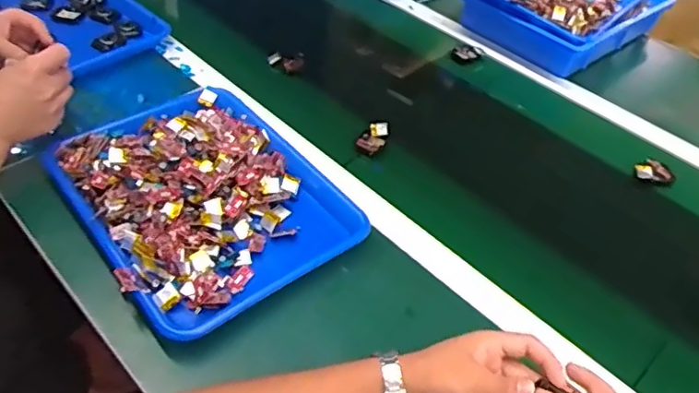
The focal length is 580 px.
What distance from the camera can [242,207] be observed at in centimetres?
63.7

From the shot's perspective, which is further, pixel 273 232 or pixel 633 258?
pixel 633 258

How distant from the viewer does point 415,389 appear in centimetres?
46.6

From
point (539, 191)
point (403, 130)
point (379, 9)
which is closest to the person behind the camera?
point (379, 9)

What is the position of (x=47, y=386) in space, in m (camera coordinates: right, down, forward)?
(-0.446, 0.280, 0.855)

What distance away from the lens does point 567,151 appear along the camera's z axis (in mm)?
1244

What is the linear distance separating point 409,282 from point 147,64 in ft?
1.683

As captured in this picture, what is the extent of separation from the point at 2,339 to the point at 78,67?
14.82 inches

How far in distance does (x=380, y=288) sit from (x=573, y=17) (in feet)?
1.897

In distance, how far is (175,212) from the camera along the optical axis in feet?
1.983

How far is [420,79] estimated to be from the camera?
4.488ft

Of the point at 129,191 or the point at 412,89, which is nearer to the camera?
the point at 129,191

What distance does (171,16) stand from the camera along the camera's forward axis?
174.0 centimetres

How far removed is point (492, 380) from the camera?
0.464 meters

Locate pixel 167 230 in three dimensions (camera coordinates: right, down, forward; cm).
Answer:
(-18.7, 3.5, 59.4)

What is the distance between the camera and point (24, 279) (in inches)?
29.46

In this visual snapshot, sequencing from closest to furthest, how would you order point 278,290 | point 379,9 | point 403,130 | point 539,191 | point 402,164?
point 278,290 → point 402,164 → point 379,9 → point 539,191 → point 403,130

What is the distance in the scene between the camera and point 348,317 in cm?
58.4

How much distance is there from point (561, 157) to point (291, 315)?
0.870 meters

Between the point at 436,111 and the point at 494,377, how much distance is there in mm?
1013

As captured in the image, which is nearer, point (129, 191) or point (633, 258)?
point (129, 191)

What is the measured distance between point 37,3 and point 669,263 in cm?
125.5

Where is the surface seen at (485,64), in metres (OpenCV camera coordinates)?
(0.221, -0.215, 0.938)
